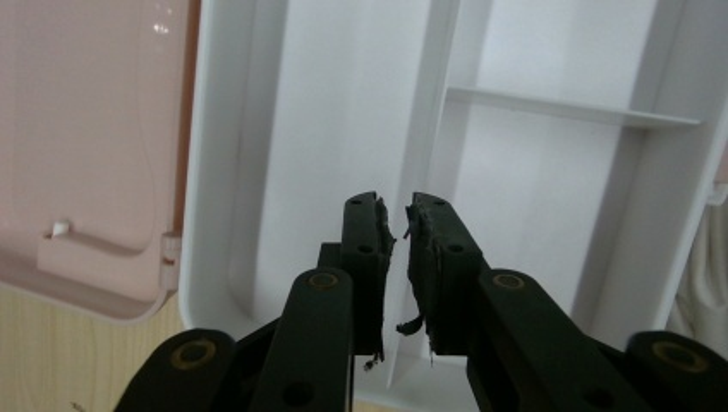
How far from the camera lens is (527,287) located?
0.225ft

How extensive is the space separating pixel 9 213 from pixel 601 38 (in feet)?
1.015

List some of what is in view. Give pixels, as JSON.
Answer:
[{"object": "long divider", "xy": [433, 103]}]

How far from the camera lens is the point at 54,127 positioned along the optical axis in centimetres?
20.2

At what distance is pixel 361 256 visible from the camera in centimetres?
8.1

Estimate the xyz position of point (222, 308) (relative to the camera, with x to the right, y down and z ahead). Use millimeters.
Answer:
(-63, 45, 165)

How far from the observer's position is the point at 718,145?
0.358 ft

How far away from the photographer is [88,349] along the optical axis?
0.983 feet

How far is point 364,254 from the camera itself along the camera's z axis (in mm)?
82

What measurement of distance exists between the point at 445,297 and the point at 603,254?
0.356 ft

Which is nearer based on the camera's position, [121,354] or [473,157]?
[473,157]

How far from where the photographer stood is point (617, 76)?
138 mm

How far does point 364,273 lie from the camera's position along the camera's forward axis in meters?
0.081

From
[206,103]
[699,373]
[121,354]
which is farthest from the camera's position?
[121,354]

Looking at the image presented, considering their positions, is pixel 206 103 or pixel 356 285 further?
pixel 206 103

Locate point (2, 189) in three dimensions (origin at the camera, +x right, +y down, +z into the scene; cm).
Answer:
(-20.8, -1.0, 21.3)

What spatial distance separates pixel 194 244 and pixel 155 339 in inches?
7.85

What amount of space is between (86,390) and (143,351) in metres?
0.068
